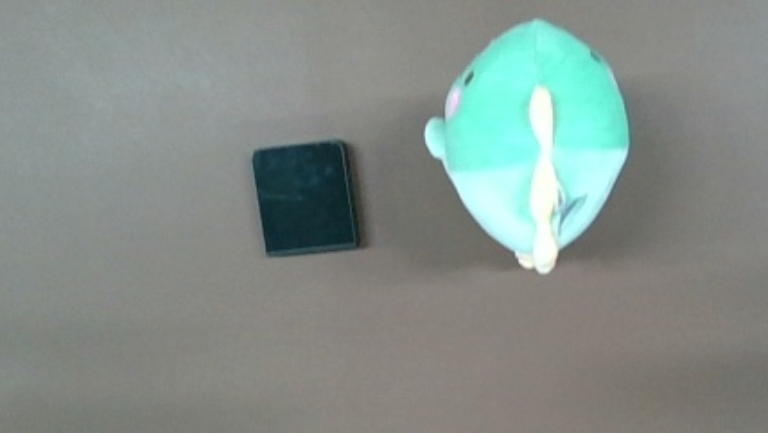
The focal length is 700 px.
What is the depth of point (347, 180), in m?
0.54
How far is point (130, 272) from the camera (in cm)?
55.9
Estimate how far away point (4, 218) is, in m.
0.55
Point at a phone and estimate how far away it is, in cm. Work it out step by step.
Position in the image: (304, 200)
Edge pixels: (300, 144), (313, 252)
Apparent span = sqrt((313 - 300)^2 + (252 - 144)^2) = 109 px
True span: about 8.5 cm
Depth = focal length * true span / apparent span = 700 * 8.5 / 109 = 54.6 cm
